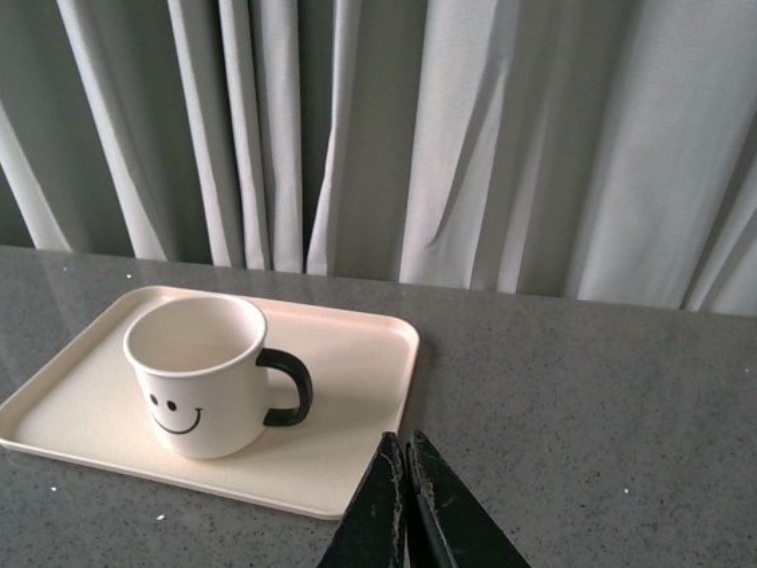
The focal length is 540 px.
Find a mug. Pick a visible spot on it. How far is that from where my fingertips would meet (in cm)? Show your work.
Where the fingertips would meet: pixel (402, 447), depth ≈ 10.0 cm
Mug: pixel (197, 355), depth ≈ 41.4 cm
Forward = object depth - fingertip depth = 41.4 - 10.0 = 31.4 cm
Right of the fingertips ≈ -13.5 cm
Down from the fingertips ≈ -0.1 cm
Straight-line distance = √(forward² + right² + down²) = √(31.4² + (-13.5)² + (-0.1)²) = 34.2 cm
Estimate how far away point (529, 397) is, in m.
0.44
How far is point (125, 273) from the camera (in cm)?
61.6
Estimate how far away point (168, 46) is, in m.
0.51
